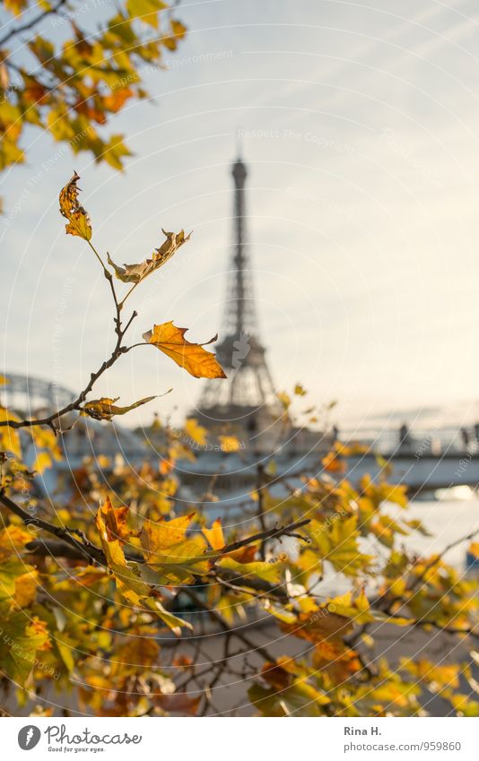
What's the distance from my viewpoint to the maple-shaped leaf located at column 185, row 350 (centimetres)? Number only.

98.7

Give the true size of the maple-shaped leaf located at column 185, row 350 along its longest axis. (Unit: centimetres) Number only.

9.1

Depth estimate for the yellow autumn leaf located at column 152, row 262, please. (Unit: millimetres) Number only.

955

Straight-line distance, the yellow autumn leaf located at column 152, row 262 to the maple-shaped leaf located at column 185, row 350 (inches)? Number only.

3.9

